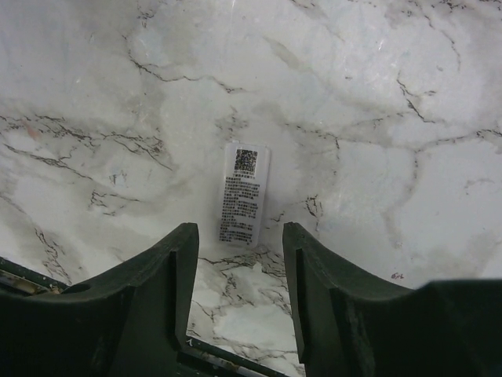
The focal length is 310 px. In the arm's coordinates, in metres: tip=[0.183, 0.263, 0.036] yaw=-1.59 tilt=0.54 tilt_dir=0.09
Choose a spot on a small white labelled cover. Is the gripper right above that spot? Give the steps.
Small white labelled cover: pixel (245, 192)
Where the gripper would land: (244, 211)
Error right in the picture ~ 0.001 m
Error up in the picture ~ 0.012 m
Picture right, in the arm's axes = (cos(yaw), sin(yaw)) = (cos(-1.59), sin(-1.59)) = (-0.019, -1.000)
Picture up, in the arm's axes = (-sin(yaw), cos(yaw)) = (1.000, -0.019)
Move = error right * picture right + error up * picture up = 0.001 * (-0.019, -1.000) + 0.012 * (1.000, -0.019) = (0.012, -0.001) m
Goal = tip + move = (0.183, 0.263) + (0.012, -0.001) = (0.195, 0.262) m
Distance to move = sqrt(0.012**2 + (-0.001)**2) = 0.012 m
Lined up (within 0.02 m)? 0.012 < 0.02, so yes
